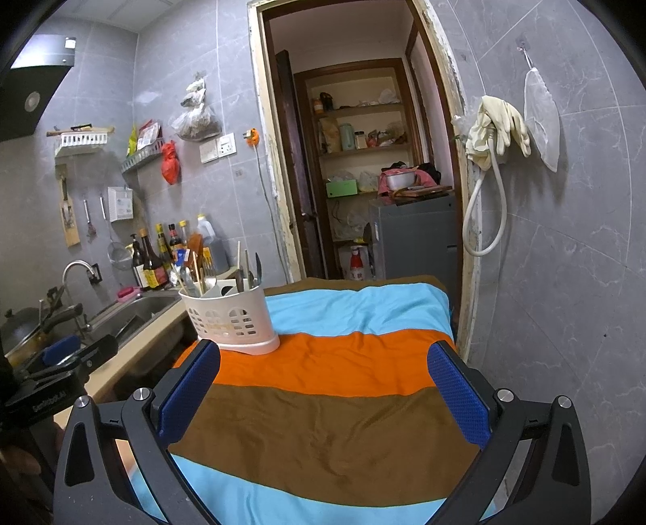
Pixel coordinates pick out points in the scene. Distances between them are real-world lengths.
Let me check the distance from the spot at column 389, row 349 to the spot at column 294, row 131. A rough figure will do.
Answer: Roughly 5 ft.
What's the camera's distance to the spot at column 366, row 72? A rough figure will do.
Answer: Roughly 5 ft.
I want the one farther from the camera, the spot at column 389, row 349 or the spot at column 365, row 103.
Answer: The spot at column 365, row 103.
